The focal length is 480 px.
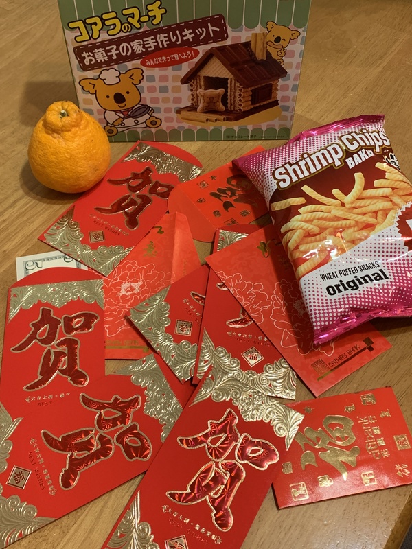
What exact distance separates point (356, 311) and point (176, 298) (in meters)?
0.24

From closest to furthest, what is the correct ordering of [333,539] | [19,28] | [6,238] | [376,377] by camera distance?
[333,539] → [376,377] → [6,238] → [19,28]

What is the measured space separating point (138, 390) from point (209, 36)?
0.52 m

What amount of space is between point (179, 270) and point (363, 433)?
0.32 meters

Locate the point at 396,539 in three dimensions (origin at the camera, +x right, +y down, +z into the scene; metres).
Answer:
(0.21, 0.29, 0.53)

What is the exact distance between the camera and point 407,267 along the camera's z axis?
0.64 meters

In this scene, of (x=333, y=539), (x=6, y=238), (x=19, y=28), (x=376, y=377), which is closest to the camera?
(x=333, y=539)

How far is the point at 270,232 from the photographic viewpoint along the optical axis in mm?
727

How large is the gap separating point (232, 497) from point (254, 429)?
0.08 meters

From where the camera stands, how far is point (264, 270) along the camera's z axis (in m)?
0.69

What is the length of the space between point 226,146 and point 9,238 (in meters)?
0.39

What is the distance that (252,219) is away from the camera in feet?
2.47

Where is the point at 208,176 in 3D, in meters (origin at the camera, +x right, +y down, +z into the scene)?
(0.00, -0.16, 0.79)

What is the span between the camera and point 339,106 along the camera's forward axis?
3.03ft

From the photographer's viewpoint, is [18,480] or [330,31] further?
[330,31]

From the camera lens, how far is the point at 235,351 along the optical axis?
24.4 inches

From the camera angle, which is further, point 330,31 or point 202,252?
point 330,31

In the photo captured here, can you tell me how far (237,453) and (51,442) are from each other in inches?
8.5

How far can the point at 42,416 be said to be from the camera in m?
0.57

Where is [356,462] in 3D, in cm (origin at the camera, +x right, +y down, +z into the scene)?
(17, 22, 55)

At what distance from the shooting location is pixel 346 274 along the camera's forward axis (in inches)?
25.0

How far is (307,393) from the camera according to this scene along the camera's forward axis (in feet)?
1.98

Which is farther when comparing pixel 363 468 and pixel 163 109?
pixel 163 109
